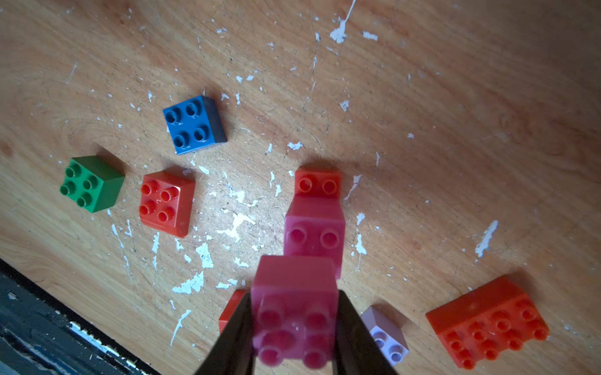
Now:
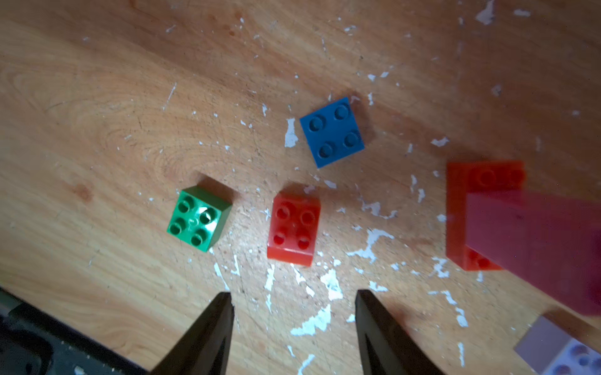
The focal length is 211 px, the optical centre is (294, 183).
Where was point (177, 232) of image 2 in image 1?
[65, 192]
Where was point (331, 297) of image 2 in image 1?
[204, 266]
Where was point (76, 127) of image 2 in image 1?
out of view
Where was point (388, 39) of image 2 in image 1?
[254, 45]
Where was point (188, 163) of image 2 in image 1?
[88, 135]
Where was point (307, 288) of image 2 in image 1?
[185, 255]
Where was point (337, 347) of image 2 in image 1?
[208, 306]
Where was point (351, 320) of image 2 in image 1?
[220, 286]
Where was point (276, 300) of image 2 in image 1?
[161, 262]
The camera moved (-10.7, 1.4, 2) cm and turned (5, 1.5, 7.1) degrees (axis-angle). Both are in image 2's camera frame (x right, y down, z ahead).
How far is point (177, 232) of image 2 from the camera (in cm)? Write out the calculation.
Same point in image 1: (65, 192)
Lens distortion: small
Without the rotation = (65, 192) rotated by (-5, -1.5, -7.1) degrees = (54, 241)
Disparity in x = 54 - 177 = -123 px
Pixels from centre = 54 - 294 = -240 px
Depth = (focal length * move right - pixels from centre * move ahead) / disparity = (211 * (-10.7) - (-240) * 2) / (-123) = (-2257.7 - (-480)) / (-123) = -1777.7 / (-123) = 14.5 cm
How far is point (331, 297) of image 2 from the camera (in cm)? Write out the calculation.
Same point in image 1: (204, 266)
Lens distortion: small, but non-square pixels can throw off triangulation
Estimated depth ≈ 16.5 cm
